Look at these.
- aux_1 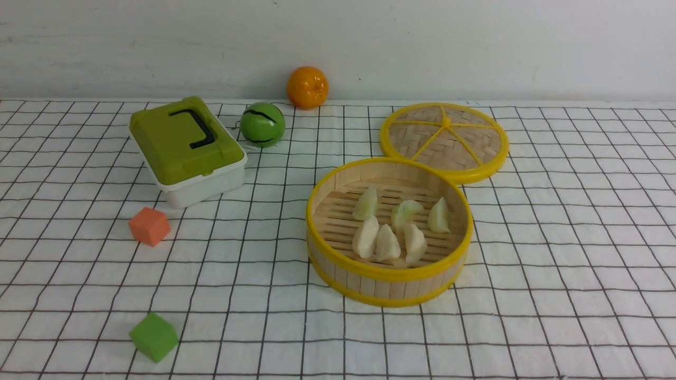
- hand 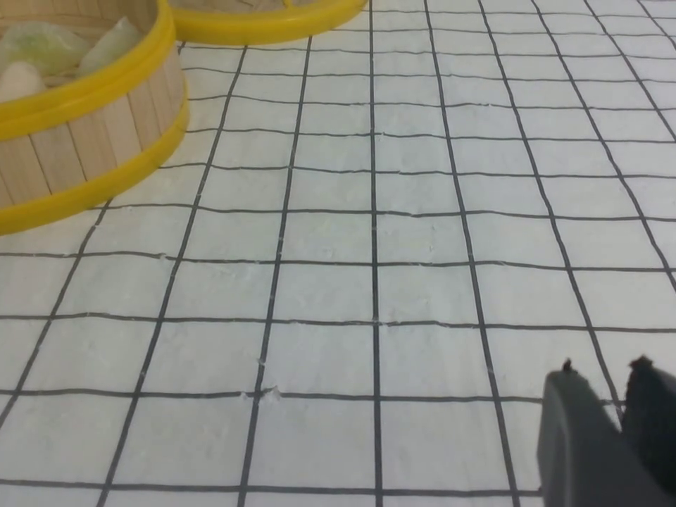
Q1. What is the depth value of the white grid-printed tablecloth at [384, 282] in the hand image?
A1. 30.1 centimeters

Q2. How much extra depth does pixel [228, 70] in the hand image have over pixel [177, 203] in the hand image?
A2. 11.5 centimeters

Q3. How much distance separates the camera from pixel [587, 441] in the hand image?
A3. 8.7 centimeters

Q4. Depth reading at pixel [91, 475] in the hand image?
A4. 22.9 centimeters

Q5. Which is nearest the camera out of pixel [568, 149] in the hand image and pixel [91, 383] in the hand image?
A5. pixel [91, 383] in the hand image

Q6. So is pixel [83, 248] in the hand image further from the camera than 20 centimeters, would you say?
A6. yes

